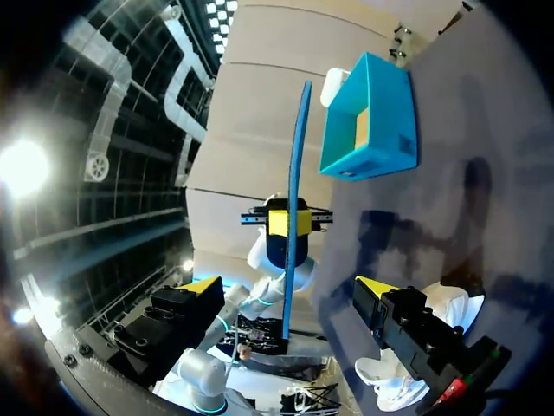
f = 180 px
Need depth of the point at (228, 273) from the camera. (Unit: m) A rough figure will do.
1.95
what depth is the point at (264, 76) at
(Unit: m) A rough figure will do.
1.47
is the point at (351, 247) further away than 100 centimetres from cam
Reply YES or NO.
NO.
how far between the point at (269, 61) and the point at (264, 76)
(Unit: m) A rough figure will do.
0.19
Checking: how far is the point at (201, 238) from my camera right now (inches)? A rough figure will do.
73
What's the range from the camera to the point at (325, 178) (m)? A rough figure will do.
1.75
